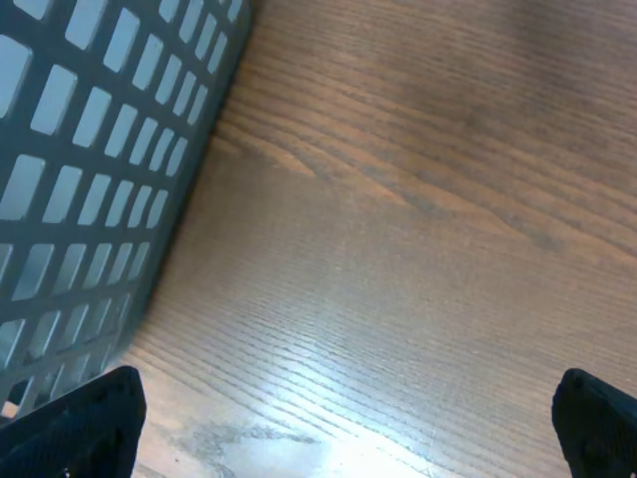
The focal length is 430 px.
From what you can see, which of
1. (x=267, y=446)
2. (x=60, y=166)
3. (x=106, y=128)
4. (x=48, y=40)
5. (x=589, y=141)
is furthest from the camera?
(x=267, y=446)

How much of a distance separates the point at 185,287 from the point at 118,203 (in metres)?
0.098

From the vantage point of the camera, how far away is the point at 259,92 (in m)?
0.336

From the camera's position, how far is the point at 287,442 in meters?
0.319

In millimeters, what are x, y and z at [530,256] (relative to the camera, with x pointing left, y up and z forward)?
(-147, -13, 290)

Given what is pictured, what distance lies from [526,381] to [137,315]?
11.43 inches

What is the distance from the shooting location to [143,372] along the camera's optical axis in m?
0.345

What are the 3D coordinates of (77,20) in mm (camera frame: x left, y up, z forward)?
(104, 95, 192)

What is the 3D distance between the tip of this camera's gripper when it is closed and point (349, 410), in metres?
0.235

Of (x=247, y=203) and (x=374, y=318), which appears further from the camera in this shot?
(x=247, y=203)

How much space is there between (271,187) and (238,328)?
0.360 feet

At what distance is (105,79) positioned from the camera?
0.697 ft

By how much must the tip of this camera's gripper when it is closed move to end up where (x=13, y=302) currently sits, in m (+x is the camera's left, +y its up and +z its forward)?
(0.148, 0.004, 0.114)

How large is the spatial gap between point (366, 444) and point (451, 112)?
24.7cm

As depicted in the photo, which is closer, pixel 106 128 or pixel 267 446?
pixel 106 128

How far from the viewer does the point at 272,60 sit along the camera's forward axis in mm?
335

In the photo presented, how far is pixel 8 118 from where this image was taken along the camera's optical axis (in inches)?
6.74

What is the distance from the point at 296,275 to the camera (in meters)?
0.324

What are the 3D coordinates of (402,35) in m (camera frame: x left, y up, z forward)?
(-0.063, 0.151, 0.316)

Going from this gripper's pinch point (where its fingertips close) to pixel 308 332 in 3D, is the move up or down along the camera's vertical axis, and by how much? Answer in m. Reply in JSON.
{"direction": "down", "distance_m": 0.035}

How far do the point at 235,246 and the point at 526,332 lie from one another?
0.721 feet

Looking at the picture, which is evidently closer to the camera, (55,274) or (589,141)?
(55,274)

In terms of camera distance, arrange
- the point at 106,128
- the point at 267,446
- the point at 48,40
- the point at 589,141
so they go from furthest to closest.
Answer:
the point at 267,446 → the point at 589,141 → the point at 106,128 → the point at 48,40

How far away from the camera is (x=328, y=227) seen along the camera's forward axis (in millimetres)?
320

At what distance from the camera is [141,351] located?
0.346m

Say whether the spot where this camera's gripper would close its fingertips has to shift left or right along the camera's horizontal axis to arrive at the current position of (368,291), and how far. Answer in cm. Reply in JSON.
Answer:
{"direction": "right", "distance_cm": 3.1}

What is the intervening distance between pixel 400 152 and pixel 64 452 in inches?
10.88
